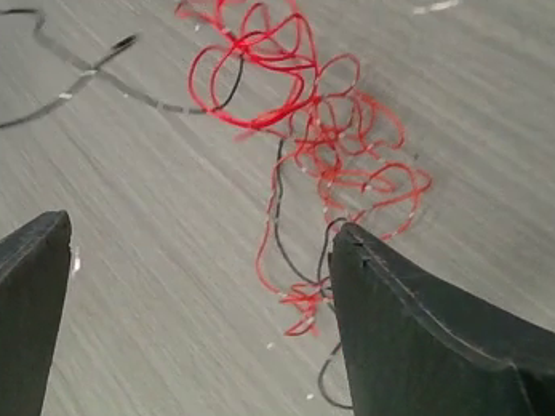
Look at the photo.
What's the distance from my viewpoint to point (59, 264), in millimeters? It's roughly 138 millimeters from the lens.
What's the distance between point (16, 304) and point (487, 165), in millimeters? Best guess: 250 millimeters.
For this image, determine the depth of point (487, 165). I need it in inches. Around 12.1 inches.
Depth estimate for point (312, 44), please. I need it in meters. About 0.363 meters from the camera.
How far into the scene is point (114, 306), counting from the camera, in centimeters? Depth: 41.9 centimeters.
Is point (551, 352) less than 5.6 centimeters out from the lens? No.
